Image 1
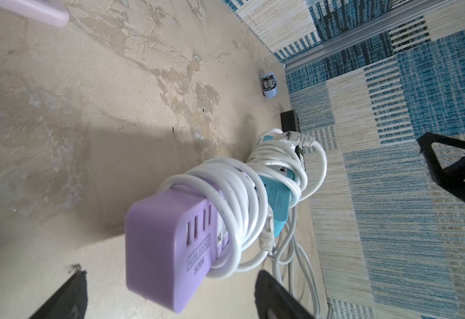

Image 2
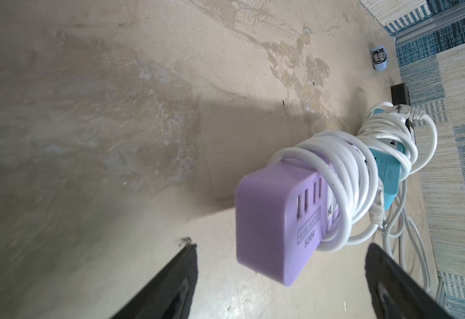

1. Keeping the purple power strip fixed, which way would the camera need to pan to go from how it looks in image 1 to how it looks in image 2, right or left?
left
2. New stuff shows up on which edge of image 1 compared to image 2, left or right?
right
